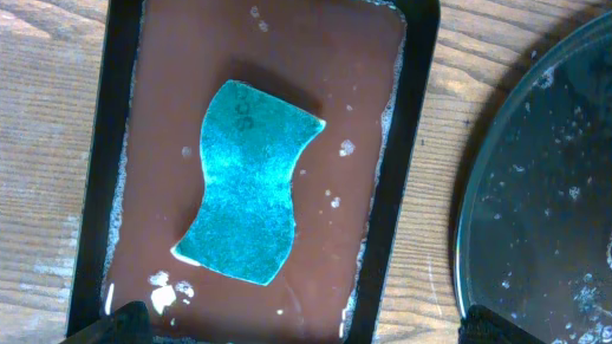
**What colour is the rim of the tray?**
Black

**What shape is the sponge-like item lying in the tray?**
It is a wavy oblong with curved sides, narrower in the middle than at its ends.

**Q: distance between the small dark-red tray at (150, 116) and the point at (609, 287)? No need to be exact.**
381 mm

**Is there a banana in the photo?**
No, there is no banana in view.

